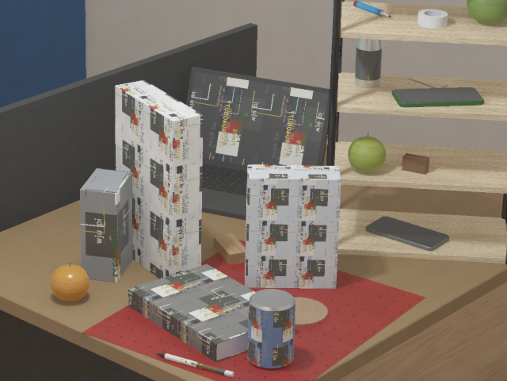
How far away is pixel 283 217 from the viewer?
3053 millimetres

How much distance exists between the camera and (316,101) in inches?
138.18

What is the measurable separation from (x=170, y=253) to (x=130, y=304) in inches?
4.64

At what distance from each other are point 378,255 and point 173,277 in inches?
15.92

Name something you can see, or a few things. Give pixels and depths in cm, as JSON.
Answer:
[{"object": "can", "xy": [271, 329], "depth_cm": 280.5}, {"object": "laptop", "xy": [253, 131], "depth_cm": 355.6}]

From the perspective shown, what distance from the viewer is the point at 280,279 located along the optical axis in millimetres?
3099

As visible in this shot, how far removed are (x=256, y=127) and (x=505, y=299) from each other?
1.651m

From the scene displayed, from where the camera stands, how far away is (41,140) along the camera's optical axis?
3.371m

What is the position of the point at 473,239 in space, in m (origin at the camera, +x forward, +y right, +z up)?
(3.292, 0.405, -0.090)

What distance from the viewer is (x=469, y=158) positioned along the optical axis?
329.1 cm

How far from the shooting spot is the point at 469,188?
3.171m

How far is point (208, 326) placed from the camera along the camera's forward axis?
9.503 ft

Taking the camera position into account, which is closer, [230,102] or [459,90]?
[459,90]

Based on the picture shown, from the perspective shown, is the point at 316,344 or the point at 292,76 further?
the point at 292,76

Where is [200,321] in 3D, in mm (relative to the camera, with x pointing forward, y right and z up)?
(2914, -86, -212)

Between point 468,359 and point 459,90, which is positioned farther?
point 468,359

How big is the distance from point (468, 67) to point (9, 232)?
2587mm

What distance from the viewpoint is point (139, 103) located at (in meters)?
3.063
